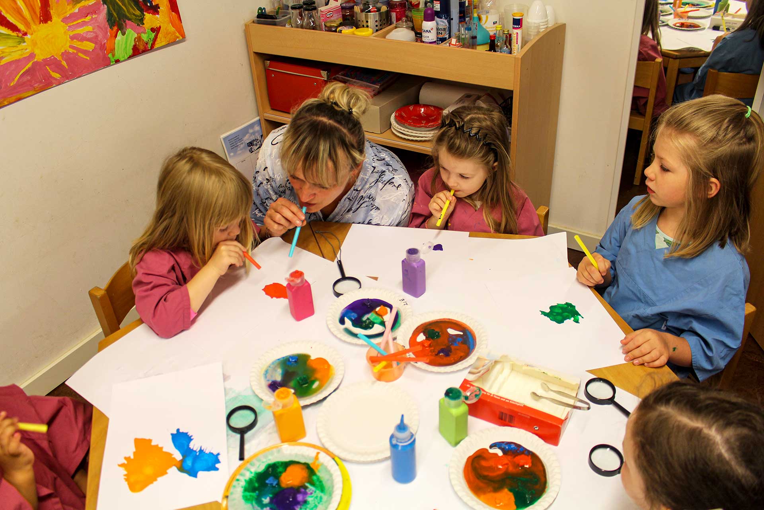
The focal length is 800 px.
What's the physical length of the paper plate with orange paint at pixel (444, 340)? 17 cm
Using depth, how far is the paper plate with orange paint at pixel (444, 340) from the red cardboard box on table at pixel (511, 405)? 23 cm
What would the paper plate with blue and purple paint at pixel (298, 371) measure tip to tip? 18 cm
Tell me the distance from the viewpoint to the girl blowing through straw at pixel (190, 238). 170 cm
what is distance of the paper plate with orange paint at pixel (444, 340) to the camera 153 cm
